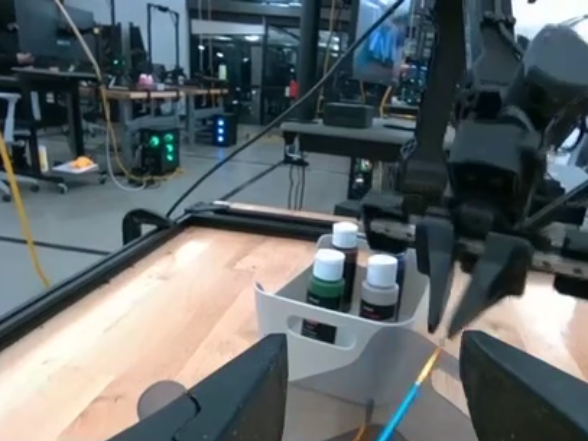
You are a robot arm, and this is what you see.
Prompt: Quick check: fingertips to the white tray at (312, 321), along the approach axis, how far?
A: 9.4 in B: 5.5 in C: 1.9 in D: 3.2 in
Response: A

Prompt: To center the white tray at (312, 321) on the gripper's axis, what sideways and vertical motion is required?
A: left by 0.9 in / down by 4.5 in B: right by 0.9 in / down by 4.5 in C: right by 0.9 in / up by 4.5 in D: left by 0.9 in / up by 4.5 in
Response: A

